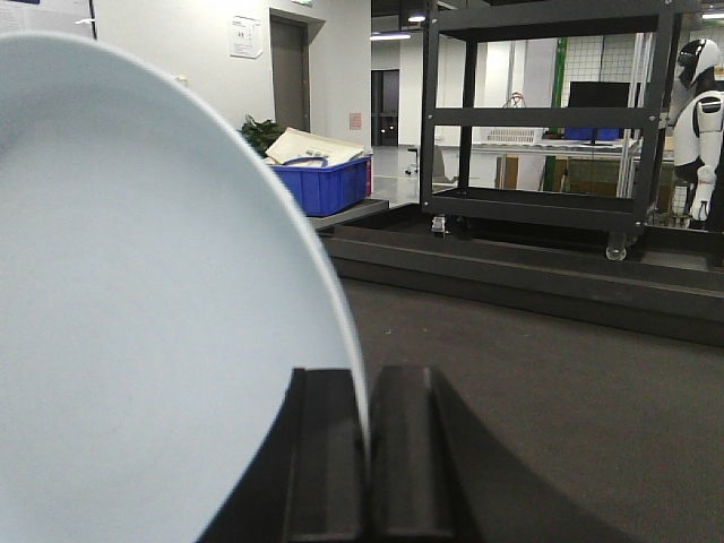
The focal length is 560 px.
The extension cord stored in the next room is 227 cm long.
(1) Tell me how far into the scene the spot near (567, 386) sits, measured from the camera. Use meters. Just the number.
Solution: 0.738
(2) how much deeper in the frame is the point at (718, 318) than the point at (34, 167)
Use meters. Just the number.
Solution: 0.684
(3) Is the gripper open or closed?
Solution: Closed or nearly closed
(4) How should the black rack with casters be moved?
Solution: Roll it slowly on its wheels
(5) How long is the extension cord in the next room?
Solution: 227 cm
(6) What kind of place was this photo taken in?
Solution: It looks like an indoor workshop or lab.
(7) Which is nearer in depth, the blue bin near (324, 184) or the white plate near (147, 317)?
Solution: white plate
